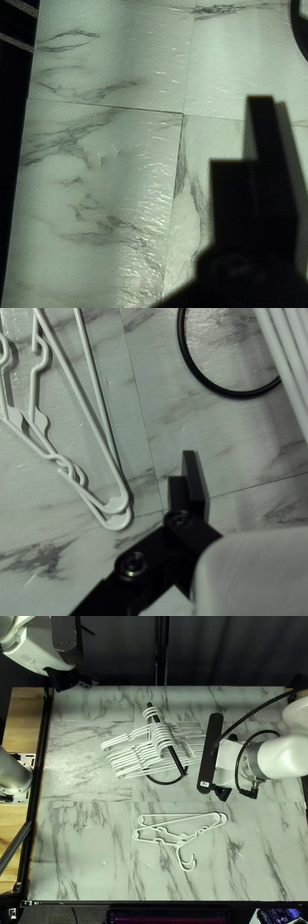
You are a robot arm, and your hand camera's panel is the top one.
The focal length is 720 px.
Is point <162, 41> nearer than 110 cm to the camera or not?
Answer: Yes.
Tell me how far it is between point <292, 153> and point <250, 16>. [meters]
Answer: About 0.573 m apart.
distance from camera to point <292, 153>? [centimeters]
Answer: 12.8 cm or so.
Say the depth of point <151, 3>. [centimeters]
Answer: It's roughly 70.5 cm from the lens.
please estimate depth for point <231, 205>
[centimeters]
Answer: It's roughly 12.7 cm from the lens.
